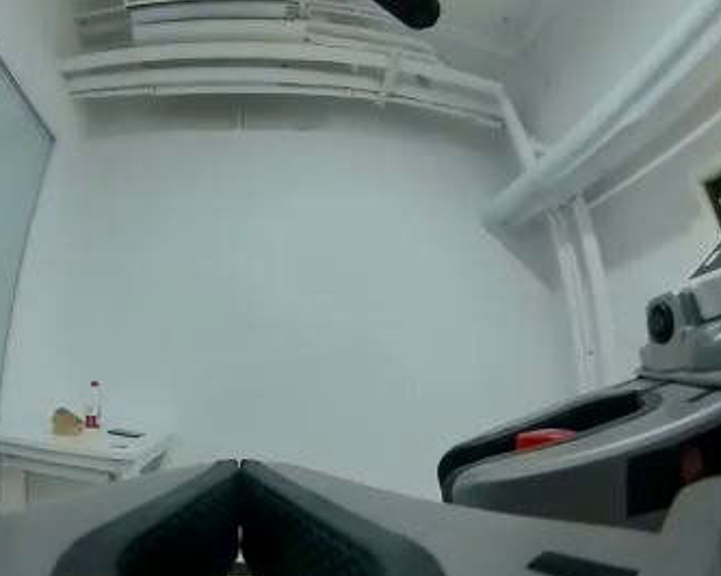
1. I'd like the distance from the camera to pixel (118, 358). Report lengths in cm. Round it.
~129 cm.
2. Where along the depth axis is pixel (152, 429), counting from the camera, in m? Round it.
~1.26 m.
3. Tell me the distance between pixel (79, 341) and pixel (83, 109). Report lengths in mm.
~1618 mm.
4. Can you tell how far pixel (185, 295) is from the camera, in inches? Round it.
~59 in.
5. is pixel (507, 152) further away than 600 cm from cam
No.
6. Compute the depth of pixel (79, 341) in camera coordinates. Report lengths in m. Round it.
~1.23 m.
